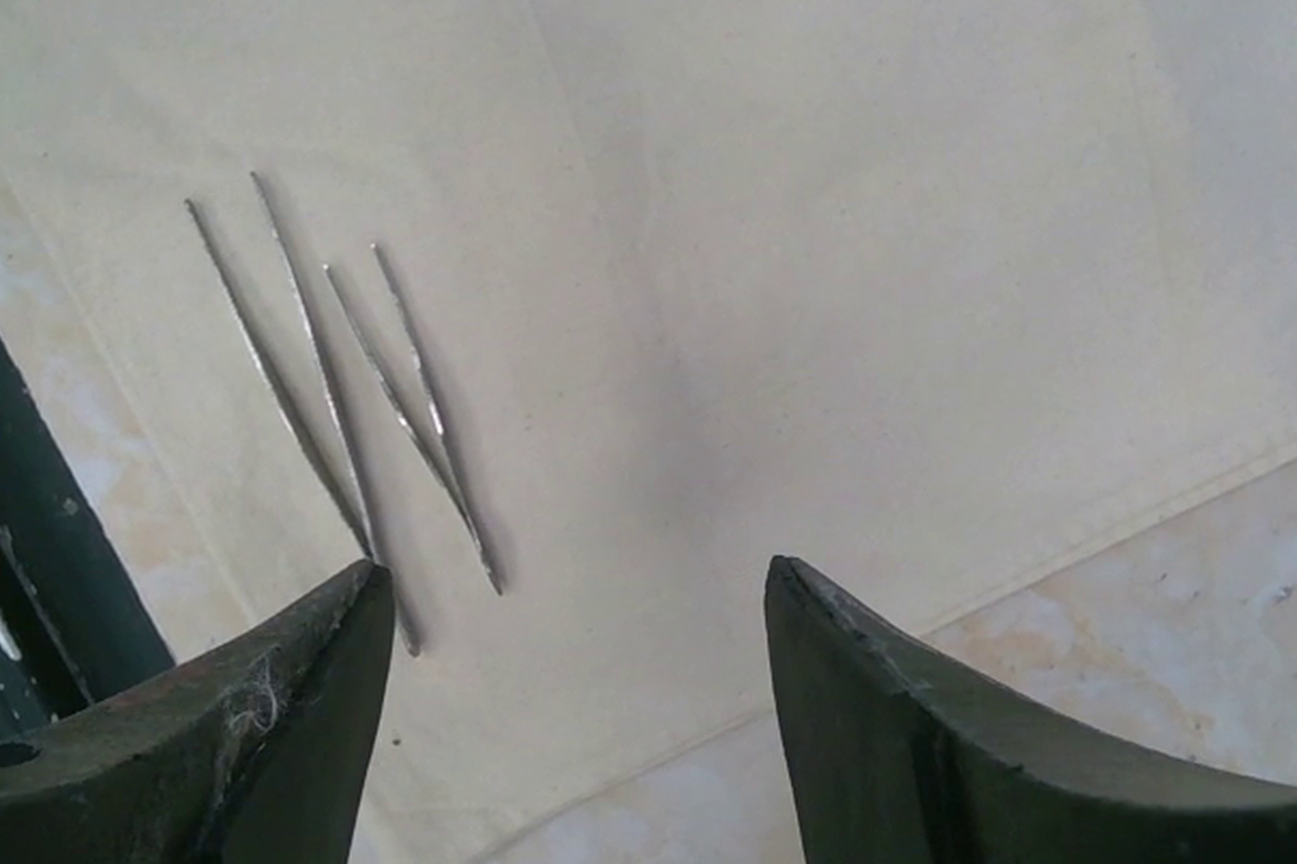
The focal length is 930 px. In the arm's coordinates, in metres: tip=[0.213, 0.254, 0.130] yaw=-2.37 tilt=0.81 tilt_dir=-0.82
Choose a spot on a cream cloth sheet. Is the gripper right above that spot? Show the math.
Cream cloth sheet: pixel (927, 236)
Going straight down, the gripper lands at: (574, 496)
Offset right in the image ≈ 0.097 m
Offset up in the image ≈ 0.073 m
Image right, in the arm's axes = (cos(yaw), sin(yaw)) = (cos(-2.37), sin(-2.37)) = (-0.717, -0.697)
Image up, in the arm's axes = (-sin(yaw), cos(yaw)) = (0.697, -0.717)
Move = offset right × image right + offset up × image up = 0.097 × (-0.717, -0.697) + 0.073 × (0.697, -0.717) = (-0.019, -0.120) m
New position = tip + move = (0.213, 0.254) + (-0.019, -0.120) = (0.194, 0.134) m
Distance to move = √((-0.019)² + (-0.120)²) = 0.121 m
Lined up (within 0.02 m)? 0.121 ≥ 0.02, so no
